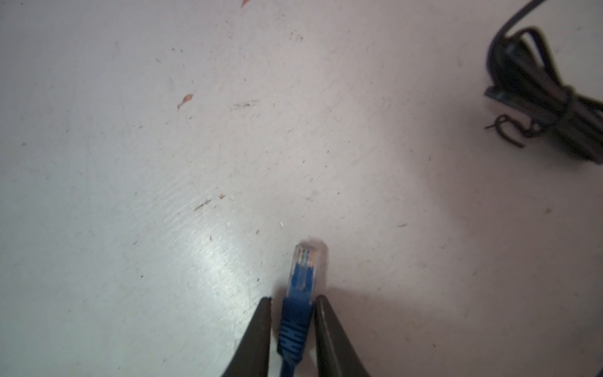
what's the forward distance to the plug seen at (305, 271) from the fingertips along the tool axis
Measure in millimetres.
Approximately 6 mm.
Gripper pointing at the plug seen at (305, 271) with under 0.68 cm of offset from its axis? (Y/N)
N.
